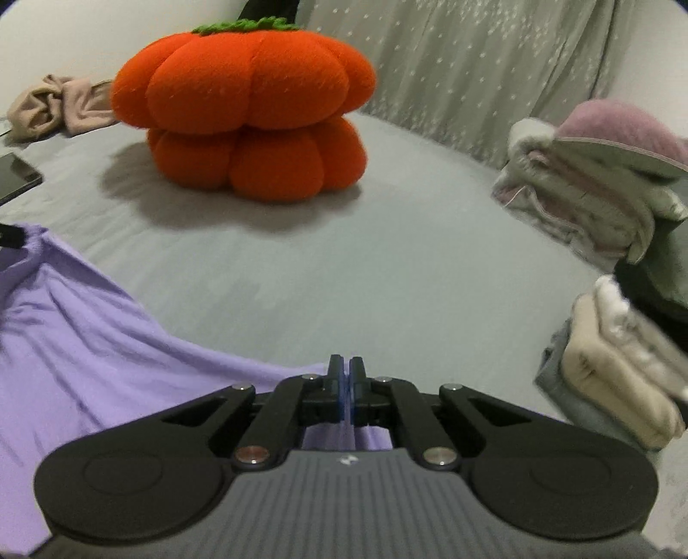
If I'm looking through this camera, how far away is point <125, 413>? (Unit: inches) 5.6in
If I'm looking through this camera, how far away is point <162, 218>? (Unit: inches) 12.6in
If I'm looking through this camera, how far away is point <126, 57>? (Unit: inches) 44.8in
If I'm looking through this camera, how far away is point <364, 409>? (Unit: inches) 3.7in
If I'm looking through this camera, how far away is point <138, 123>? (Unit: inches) 11.9in
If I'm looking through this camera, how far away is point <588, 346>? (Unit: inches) 9.7in
